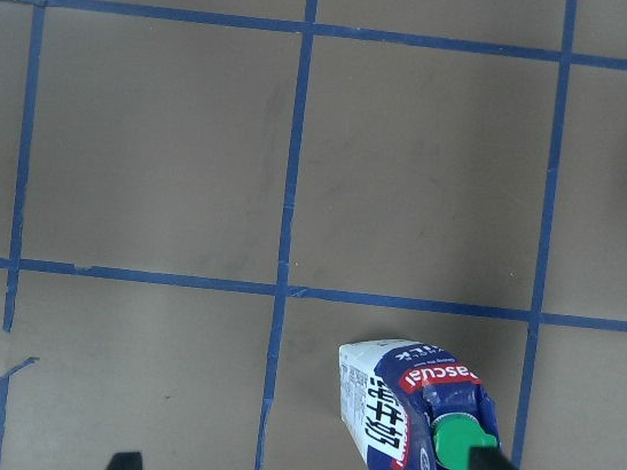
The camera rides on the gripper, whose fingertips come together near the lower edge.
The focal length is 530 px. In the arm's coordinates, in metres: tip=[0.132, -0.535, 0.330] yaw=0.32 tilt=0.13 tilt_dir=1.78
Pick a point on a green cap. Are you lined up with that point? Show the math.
Green cap: at (457, 431)
Where the gripper would land: (272, 338)
Error right in the image ~ 0.102 m
Error up in the image ~ -0.036 m
Image right, in the arm's axes = (cos(yaw), sin(yaw)) = (cos(0.32), sin(0.32)) = (0.949, 0.315)
Image up, in the arm's axes = (-sin(yaw), cos(yaw)) = (-0.315, 0.949)
Move = error right * image right + error up * image up = 0.102 * (0.949, 0.315) + (-0.036) * (-0.315, 0.949) = (0.108, -0.002) m
New position = tip + move = (0.132, -0.535) + (0.108, -0.002) = (0.240, -0.537) m
Length of the move = sqrt(0.108**2 + (-0.002)**2) = 0.108 m
Lined up (within 0.02 m)? 0.108 >= 0.02, so no
